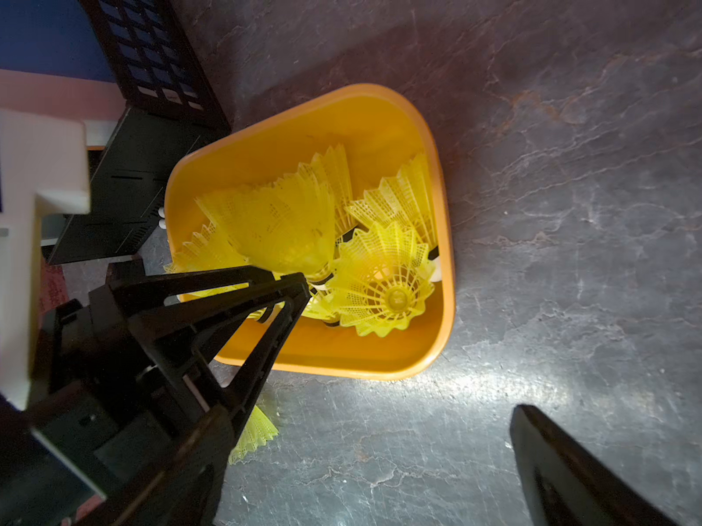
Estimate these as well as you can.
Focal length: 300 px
Which has the larger distance to the camera, pixel (145, 221) or pixel (293, 388)?
[1] pixel (145, 221)
[2] pixel (293, 388)
1

What's the camera's distance to pixel (65, 504)?
[1] 7cm
[2] 11cm
[3] 17cm
[4] 26cm
2

Estimate, in the real 3D scene, the distance from pixel (255, 249) to pixel (65, 504).
[1] 15cm
[2] 7cm
[3] 10cm
[4] 5cm
1

